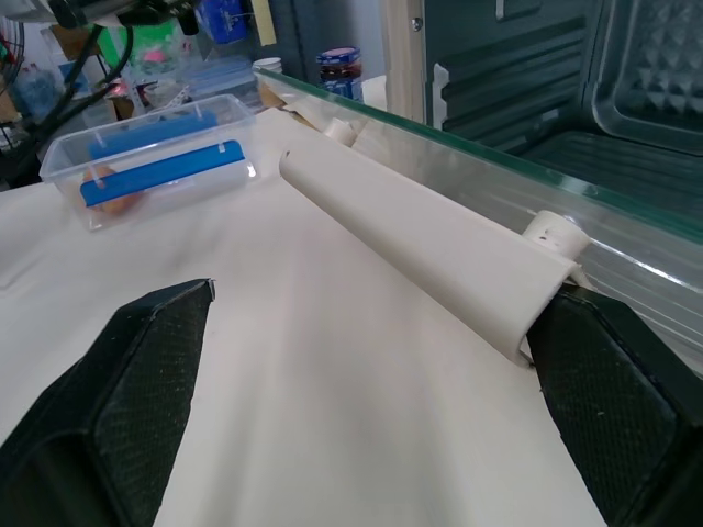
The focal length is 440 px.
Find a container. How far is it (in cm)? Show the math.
Location: (154, 158)
Endpoints: (57, 188), (253, 136)
Span in the image = sqrt((253 - 57)^2 + (188 - 136)^2) = 203 px
True span: about 18.0 cm
Distance from the camera = focal length * true span / span in the image = 440 * 18.0 / 203 = 39.0 cm
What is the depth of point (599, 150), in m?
0.318
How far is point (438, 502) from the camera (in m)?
0.171
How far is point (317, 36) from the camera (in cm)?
91.5
